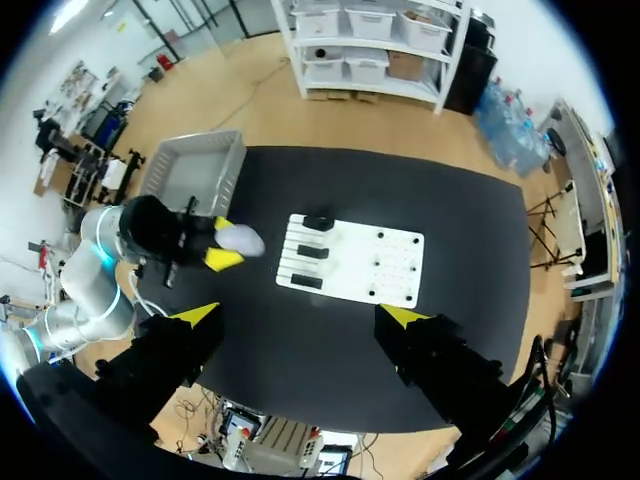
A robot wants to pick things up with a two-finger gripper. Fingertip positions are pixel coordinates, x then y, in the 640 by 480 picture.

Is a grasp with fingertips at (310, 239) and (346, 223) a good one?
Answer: No

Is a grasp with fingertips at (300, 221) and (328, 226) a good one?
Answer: No

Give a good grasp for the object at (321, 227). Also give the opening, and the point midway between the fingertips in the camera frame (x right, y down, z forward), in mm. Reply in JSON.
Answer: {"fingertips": [[317, 236], [321, 215]], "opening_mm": 47, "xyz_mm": [27, -15, 450]}

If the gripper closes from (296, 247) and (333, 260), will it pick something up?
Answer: No

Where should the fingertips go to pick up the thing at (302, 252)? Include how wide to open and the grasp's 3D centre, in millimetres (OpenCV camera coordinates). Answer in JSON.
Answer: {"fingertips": [[319, 265], [320, 244]], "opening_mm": 45, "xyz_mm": [26, 44, 430]}

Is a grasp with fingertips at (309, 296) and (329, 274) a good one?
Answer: Yes

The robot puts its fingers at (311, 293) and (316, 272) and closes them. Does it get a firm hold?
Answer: Yes

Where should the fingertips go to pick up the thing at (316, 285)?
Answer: [[308, 297], [317, 266]]

